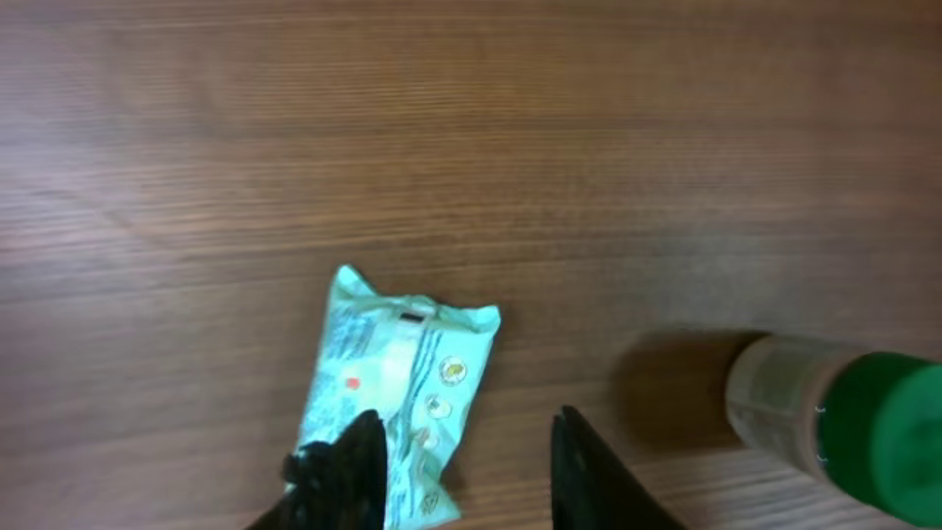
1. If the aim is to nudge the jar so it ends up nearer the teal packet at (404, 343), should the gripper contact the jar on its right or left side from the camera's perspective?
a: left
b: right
b
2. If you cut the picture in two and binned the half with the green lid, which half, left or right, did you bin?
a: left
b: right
b
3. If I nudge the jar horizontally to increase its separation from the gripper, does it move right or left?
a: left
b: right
b
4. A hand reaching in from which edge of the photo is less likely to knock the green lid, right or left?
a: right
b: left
b
